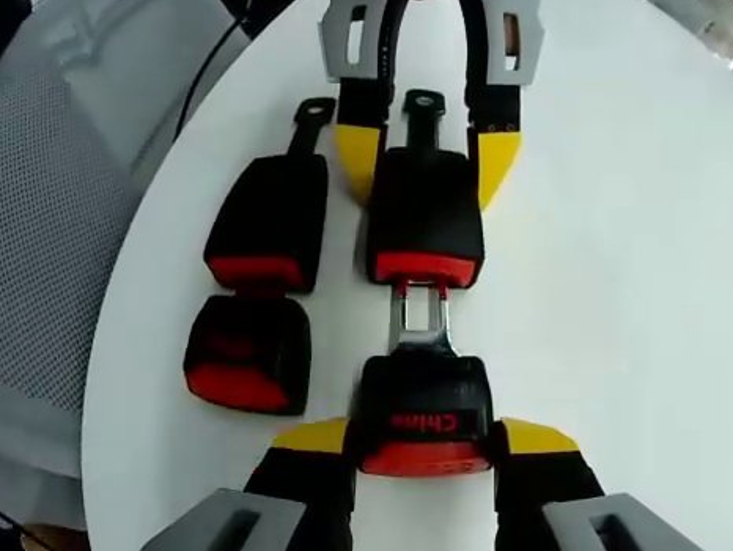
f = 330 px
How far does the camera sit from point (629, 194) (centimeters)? Approximately 18.1 cm.
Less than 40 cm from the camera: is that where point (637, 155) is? yes
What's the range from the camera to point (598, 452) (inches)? 4.6 in from the camera.
